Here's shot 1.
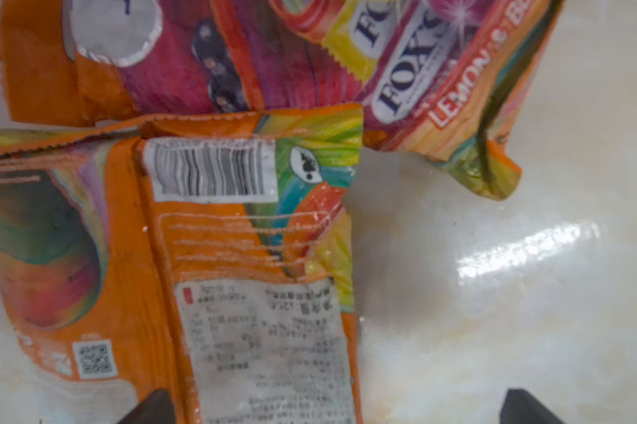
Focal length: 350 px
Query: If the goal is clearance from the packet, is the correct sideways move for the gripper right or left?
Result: right
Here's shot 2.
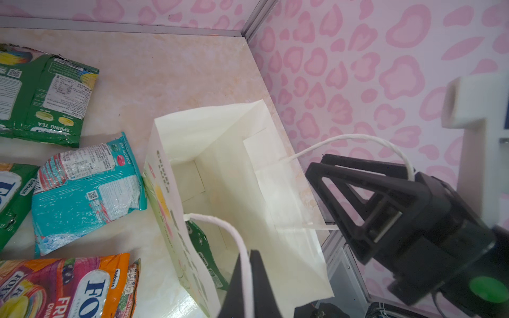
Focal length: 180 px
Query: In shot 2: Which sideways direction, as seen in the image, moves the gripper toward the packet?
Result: left
